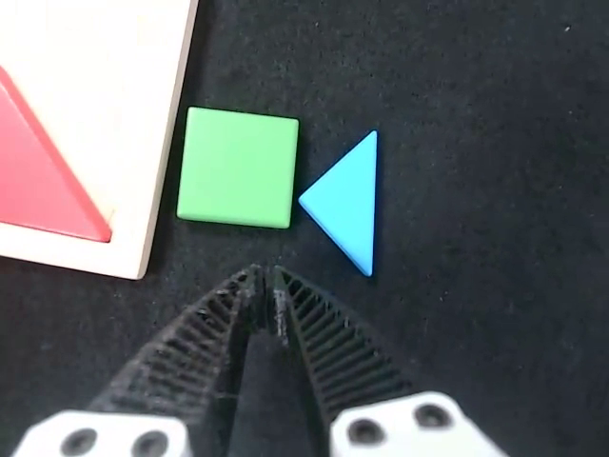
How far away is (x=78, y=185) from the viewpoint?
143 millimetres

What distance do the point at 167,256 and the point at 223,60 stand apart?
7.2 centimetres

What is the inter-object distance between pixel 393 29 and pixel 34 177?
0.133 meters

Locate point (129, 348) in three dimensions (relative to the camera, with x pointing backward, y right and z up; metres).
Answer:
(-0.146, -0.057, -0.043)

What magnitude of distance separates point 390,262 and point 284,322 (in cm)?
5.3

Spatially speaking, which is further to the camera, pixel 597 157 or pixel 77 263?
pixel 597 157

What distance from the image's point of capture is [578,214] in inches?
6.26

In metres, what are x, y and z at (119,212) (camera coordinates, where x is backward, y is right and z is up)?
(-0.142, -0.059, 0.003)

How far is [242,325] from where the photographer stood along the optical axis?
11.2 centimetres

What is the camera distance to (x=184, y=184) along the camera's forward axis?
0.141 meters

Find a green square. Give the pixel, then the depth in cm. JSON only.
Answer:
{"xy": [238, 168], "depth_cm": 14.2}

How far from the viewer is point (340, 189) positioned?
14.6 cm

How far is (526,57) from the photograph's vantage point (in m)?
0.161

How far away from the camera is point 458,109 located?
0.519 feet

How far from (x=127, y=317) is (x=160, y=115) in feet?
0.225

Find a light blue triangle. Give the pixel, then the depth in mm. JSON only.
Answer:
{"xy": [347, 203], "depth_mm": 145}

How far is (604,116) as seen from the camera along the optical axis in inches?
6.38
